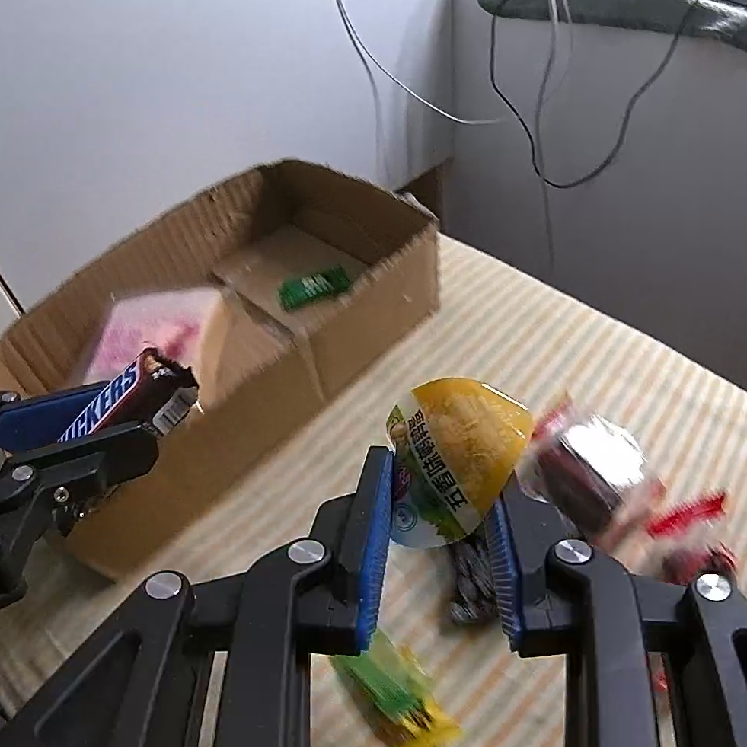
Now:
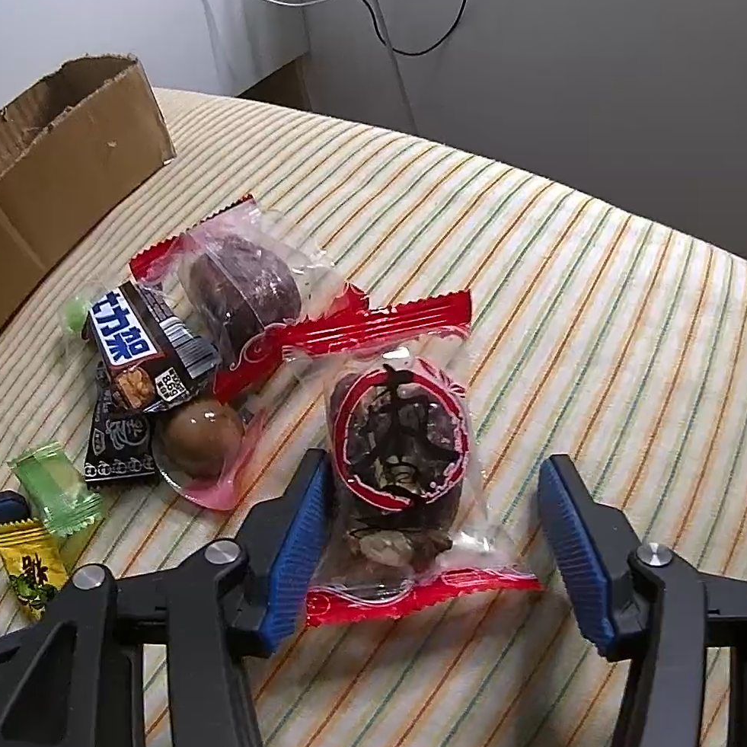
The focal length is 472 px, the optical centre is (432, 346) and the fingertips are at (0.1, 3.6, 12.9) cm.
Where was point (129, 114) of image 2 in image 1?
[423, 271]
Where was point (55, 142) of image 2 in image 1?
[372, 295]
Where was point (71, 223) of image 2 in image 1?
[355, 362]
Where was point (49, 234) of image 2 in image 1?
[337, 372]
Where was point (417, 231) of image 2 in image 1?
[640, 421]
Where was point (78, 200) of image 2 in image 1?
[368, 343]
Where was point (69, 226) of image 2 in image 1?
[353, 365]
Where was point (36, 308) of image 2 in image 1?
[316, 441]
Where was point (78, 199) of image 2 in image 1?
[368, 342]
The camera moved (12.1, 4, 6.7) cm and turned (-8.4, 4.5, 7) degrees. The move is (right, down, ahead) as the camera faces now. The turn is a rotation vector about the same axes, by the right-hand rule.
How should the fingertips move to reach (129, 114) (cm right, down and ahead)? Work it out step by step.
In image 1: (423, 271)
Lens distortion: too large to triangulate
Depth by eye ≈ 18.0 cm
Right of the camera ≈ -15.3 cm
Down from the camera ≈ -11.7 cm
From the fingertips = (right, down, depth) − fingertips = (-15.3, -11.7, 18.0) − (0.1, 3.6, 12.9) = (-15.4, -15.3, 5.1) cm
Would closing now pinch that exact spot? no
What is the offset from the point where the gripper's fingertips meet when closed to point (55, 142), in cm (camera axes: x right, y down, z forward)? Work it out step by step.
In image 1: (372, 295)
Lens distortion: too large to triangulate
Depth by eye ≈ 14.8 cm
Right of the camera ≈ -17.2 cm
Down from the camera ≈ -9.3 cm
From the fingertips = (right, down, depth) − fingertips = (-17.2, -9.3, 14.8) − (0.1, 3.6, 12.9) = (-17.3, -12.9, 1.9) cm
Would closing now pinch that exact spot? no
